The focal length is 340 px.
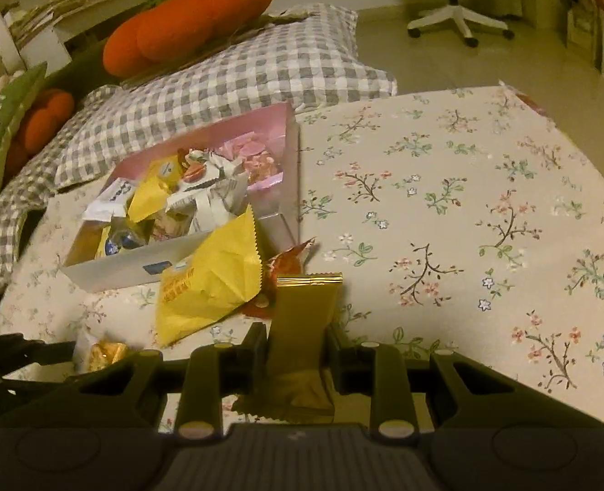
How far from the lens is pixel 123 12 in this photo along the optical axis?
155.0 cm

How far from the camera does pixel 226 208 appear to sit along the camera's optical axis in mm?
272

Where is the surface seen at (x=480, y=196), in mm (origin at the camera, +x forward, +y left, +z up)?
(265, -156, 44)

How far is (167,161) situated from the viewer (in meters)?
0.358

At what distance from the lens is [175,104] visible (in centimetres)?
46.6

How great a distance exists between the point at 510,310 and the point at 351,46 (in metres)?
0.593

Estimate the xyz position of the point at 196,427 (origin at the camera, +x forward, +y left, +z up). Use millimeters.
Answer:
(55, 20, -34)

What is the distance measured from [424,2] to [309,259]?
230.1cm

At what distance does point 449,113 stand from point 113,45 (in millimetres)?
607

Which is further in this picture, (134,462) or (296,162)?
(296,162)

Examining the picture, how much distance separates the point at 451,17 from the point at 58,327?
1968 millimetres

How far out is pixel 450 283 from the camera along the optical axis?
8.73 inches

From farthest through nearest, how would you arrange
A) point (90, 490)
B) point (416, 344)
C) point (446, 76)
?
point (446, 76), point (416, 344), point (90, 490)

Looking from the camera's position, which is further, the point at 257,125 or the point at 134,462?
the point at 257,125

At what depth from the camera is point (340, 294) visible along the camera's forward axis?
24.1 cm

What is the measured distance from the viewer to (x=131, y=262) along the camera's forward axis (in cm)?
28.1

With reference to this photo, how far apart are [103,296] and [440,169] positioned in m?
0.365

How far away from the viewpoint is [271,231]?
25.5 cm

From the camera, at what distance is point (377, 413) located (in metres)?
0.062

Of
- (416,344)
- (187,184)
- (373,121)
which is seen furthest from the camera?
(373,121)

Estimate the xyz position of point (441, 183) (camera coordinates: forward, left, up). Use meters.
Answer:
(0.287, -0.127, 0.057)

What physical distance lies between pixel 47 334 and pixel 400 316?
1.216 ft

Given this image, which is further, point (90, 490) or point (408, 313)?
point (408, 313)
